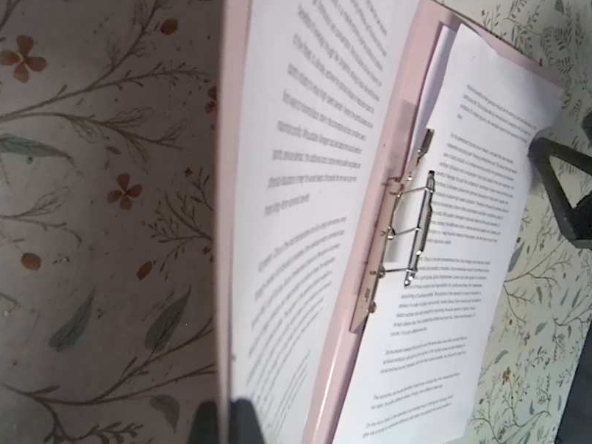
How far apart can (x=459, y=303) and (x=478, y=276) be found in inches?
1.23

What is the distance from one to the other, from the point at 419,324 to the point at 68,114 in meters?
0.312

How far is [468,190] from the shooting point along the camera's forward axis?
1.323 feet

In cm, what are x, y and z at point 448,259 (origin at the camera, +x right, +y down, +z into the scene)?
(11.3, 2.3, 41.0)

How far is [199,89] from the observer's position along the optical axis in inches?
7.98

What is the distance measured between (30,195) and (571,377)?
0.776 metres

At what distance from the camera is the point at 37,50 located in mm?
151

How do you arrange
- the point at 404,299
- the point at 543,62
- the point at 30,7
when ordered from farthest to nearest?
the point at 543,62, the point at 404,299, the point at 30,7

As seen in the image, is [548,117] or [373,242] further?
[548,117]

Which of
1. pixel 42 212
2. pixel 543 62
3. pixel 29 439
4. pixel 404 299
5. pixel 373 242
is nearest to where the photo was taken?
pixel 42 212

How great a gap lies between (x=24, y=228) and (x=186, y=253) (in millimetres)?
75

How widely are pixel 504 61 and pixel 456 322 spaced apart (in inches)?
7.96

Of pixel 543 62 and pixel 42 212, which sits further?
pixel 543 62

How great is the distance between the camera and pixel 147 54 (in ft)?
0.592

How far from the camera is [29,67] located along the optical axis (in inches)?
5.95

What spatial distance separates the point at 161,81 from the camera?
7.42 inches

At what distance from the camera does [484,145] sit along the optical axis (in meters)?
0.400

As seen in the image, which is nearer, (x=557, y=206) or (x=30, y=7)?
(x=30, y=7)

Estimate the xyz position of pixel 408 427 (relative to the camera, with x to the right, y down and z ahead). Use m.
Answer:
(0.086, 0.150, 0.445)

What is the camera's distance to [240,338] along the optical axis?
10.4 centimetres

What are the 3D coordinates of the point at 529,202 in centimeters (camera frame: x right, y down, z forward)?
(21.1, -2.2, 49.8)

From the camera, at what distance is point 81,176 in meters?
0.177

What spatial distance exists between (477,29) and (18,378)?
33.5cm
